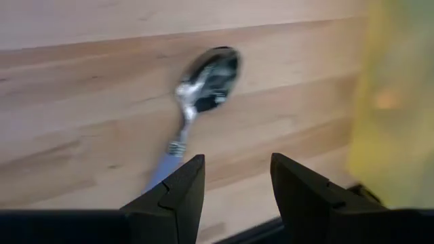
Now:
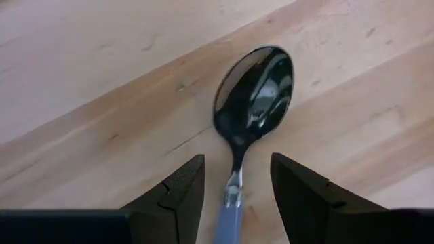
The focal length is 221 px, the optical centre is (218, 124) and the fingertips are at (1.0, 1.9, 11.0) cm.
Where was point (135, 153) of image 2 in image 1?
[106, 96]
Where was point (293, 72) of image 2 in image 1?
[238, 71]
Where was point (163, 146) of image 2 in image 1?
[132, 97]
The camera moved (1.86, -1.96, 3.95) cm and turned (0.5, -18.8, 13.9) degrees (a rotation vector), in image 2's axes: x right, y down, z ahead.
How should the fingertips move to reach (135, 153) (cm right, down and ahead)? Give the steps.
Match in image 1: (106, 96)
Lens distortion: small
Without the rotation = (106, 96) rotated by (-0.5, 18.8, -13.9) degrees = (183, 117)
Shift in x = 183 - 135 = 48 px
Pixels from centre = 183 - 218 = -35 px
Depth = (focal length * move right - pixels from centre * move ahead) / shift = (221 * 1.86 - (-35) * 3.95) / 48 = (411.06 - (-138.25)) / 48 = 549.31 / 48 = 11.4 cm
Right of the camera = (x - centre x) * depth / focal length = (135 - 218) * 11.4 / 221 = -4.3 cm
Down from the camera = (y - centre y) * depth / focal length = (153 - 124) * 11.4 / 221 = 1.5 cm
From the fingertips = (right, down, depth) - fingertips = (-4.3, 1.5, 11.4) - (1.0, 1.9, 11.0) = (-5.3, -0.4, 0.4) cm
Between the fingers? no
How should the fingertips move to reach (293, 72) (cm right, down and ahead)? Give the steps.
Match in image 1: (238, 71)
Lens distortion: small
Without the rotation = (238, 71) rotated by (-0.5, 18.8, -13.9) degrees = (300, 56)
Shift in y = 56 - 72 = -16 px
Pixels from centre = 56 - 124 = -68 px
Depth = (focal length * move down - pixels from centre * move ahead) / shift = (221 * (-1.96) - (-68) * 3.95) / (-16) = (-433.16 - (-268.6)) / (-16) = -164.56 / (-16) = 10.3 cm
Right of the camera = (x - centre x) * depth / focal length = (293 - 218) * 10.3 / 221 = 3.5 cm
Down from the camera = (y - centre y) * depth / focal length = (72 - 124) * 10.3 / 221 = -2.4 cm
From the fingertips = (right, down, depth) - fingertips = (3.5, -2.4, 10.3) - (1.0, 1.9, 11.0) = (2.5, -4.3, -0.7) cm
Between the fingers? no
